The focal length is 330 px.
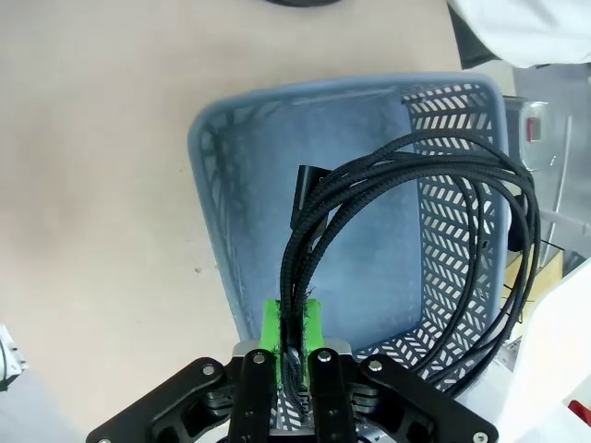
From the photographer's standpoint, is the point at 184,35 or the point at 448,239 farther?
the point at 448,239

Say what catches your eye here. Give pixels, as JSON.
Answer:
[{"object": "coiled black cable", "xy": [416, 240]}]

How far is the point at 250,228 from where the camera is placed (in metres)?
0.316

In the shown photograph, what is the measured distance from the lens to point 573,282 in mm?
551

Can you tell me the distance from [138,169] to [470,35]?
40.3 cm

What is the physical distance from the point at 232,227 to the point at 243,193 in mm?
34

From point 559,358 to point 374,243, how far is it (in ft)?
2.456

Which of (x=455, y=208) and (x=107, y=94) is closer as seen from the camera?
(x=107, y=94)

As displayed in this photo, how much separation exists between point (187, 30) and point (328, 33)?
0.432ft

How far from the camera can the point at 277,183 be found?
0.309m

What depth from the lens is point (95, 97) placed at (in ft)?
0.807

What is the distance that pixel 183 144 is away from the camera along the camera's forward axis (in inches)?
11.04

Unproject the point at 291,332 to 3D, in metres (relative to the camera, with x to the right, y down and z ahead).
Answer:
(-0.002, 0.043, 0.135)

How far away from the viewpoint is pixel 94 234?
0.921ft

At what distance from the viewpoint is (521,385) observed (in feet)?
1.984

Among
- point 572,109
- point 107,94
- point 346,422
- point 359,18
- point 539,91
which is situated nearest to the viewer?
point 346,422

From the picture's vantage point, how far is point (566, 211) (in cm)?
172.3

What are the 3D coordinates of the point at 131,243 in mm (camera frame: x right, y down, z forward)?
(-157, 13, 293)
